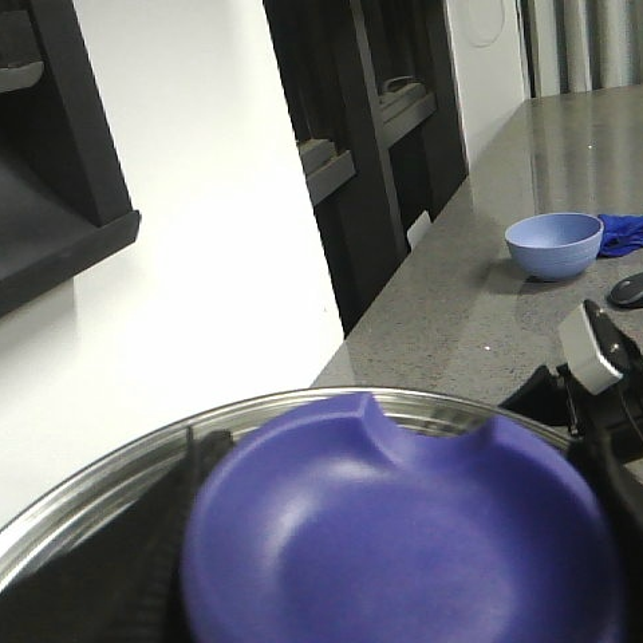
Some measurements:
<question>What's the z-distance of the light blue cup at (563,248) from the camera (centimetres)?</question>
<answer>It's 92.3 centimetres away.</answer>
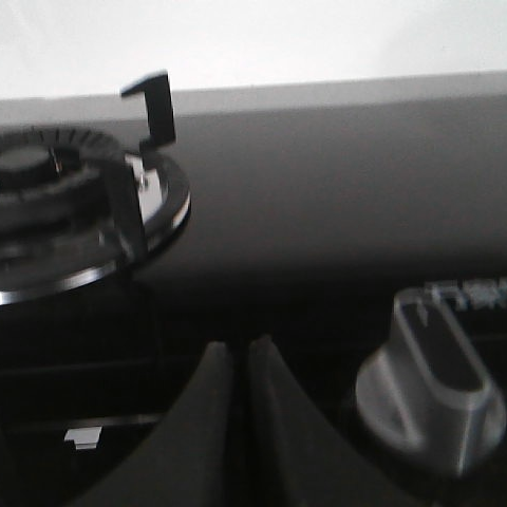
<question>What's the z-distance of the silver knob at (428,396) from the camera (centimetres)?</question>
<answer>It's 13.6 centimetres away.</answer>
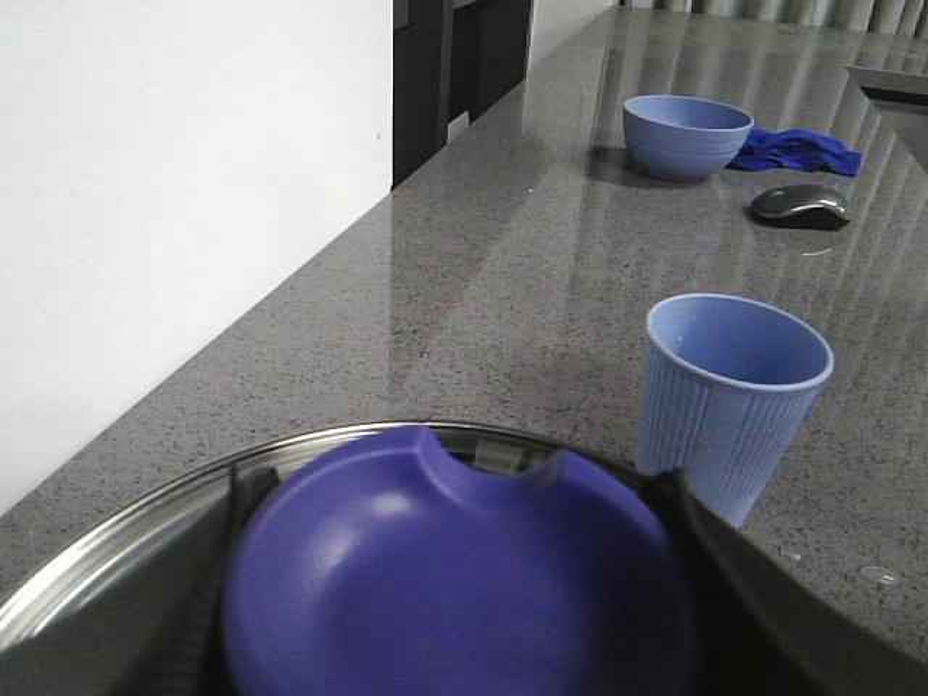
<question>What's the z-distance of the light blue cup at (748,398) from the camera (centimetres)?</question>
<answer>It's 30.6 centimetres away.</answer>
